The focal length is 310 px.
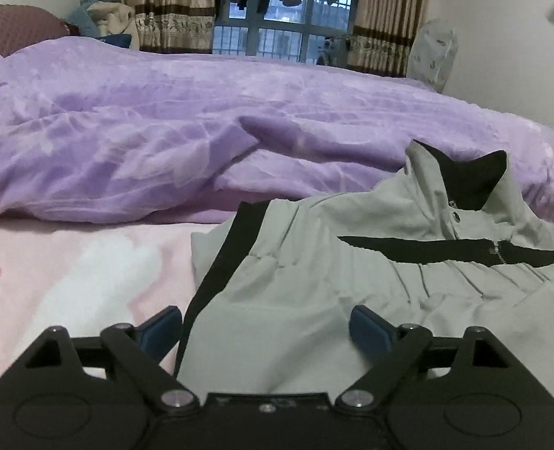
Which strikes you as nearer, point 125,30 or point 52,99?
point 52,99

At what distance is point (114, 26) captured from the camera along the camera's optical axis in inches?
59.58

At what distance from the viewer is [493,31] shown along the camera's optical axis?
1297 mm

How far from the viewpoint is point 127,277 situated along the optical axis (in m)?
0.194

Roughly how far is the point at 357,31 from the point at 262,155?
2.211 m

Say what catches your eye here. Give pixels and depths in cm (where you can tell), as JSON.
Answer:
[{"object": "jacket", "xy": [344, 279]}, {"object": "pink sheet", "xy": [56, 279], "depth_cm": 17.9}, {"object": "purple duvet", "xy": [179, 124], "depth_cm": 28.9}]

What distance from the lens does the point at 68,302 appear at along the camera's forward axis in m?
0.166

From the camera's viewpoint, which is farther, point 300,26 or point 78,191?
point 300,26

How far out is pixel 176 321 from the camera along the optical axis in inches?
4.95

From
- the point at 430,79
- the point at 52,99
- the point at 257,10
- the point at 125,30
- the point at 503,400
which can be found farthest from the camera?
the point at 257,10

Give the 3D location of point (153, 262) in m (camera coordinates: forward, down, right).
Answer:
(0.209, 0.027, -0.090)

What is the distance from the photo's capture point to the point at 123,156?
0.822ft

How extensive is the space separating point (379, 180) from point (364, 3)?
2.241 metres

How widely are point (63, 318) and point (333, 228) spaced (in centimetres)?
20.9

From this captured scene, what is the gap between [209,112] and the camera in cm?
37.9

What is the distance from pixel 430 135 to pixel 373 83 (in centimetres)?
19.8

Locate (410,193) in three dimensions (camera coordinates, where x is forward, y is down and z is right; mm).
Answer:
(262, -29, 122)

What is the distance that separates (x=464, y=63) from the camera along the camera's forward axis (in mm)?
1657
